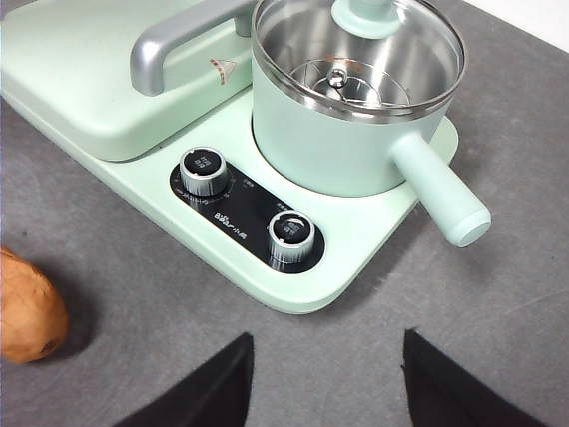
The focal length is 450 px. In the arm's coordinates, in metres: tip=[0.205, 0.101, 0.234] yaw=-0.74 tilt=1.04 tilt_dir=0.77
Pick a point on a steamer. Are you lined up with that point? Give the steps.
Steamer: pixel (329, 141)
Where the gripper would land if it went straight down: below the picture
Offset right in the picture ~ 0.009 m
Offset up in the picture ~ 0.193 m
Picture right, in the arm's axes = (cos(yaw), sin(yaw)) = (cos(-0.74), sin(-0.74)) = (0.738, -0.674)
Picture up, in the arm's axes = (-sin(yaw), cos(yaw)) = (0.674, 0.738)
Move = offset right * picture right + offset up * picture up = 0.009 * (0.738, -0.674) + 0.193 * (0.674, 0.738) = (0.137, 0.136) m
Target = tip + move = (0.205, 0.101) + (0.137, 0.136) = (0.342, 0.237) m
Length of the move = sqrt(0.137**2 + 0.136**2) = 0.193 m
Lined up (within 0.02 m)? 0.193 >= 0.02, so no
